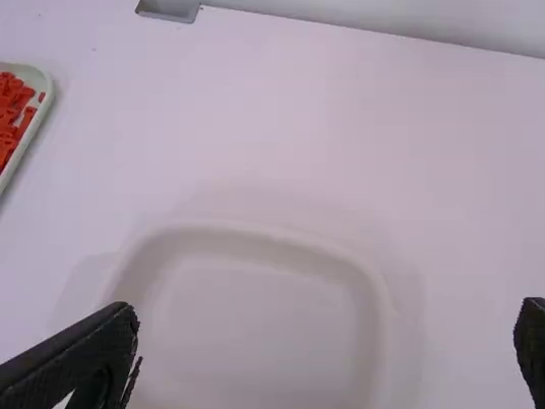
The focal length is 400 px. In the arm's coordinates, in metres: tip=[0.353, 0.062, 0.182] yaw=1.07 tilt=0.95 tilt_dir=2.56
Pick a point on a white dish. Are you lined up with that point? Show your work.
White dish: pixel (254, 238)
Where the gripper would land if lowered vertically: (300, 369)
Gap right in the image ≈ -0.036 m
Gap up in the image ≈ 0.087 m
Image right, in the arm's axes = (cos(yaw), sin(yaw)) = (cos(1.07), sin(1.07)) = (0.480, 0.877)
Image up, in the arm's axes = (-sin(yaw), cos(yaw)) = (-0.877, 0.480)
Move = gap right · image right + gap up · image up = -0.036 · (0.480, 0.877) + 0.087 · (-0.877, 0.480) = (-0.094, 0.010) m
New position = tip + move = (0.353, 0.062) + (-0.094, 0.010) = (0.259, 0.072) m
Distance to move = √((-0.094)² + 0.010²) = 0.095 m
Lined up (within 0.02 m)? 0.095 ≥ 0.02, so no
